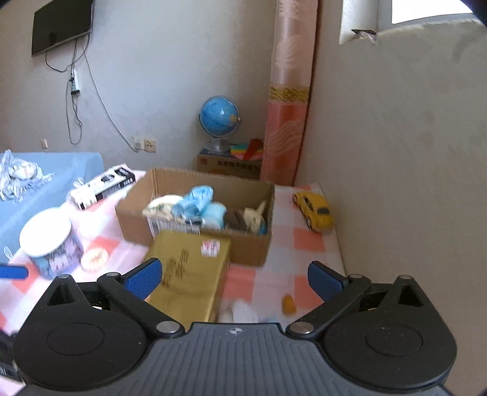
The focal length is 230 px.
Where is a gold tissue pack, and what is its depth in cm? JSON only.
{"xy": [189, 274], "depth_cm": 22.9}
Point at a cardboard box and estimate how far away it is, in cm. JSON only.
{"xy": [250, 250], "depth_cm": 29.6}
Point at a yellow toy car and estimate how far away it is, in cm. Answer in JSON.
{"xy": [315, 213], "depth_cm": 38.9}
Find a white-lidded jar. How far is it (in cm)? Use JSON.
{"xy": [49, 241], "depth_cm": 23.3}
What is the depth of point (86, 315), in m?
0.051
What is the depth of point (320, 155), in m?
0.585
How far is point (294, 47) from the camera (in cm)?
63.1
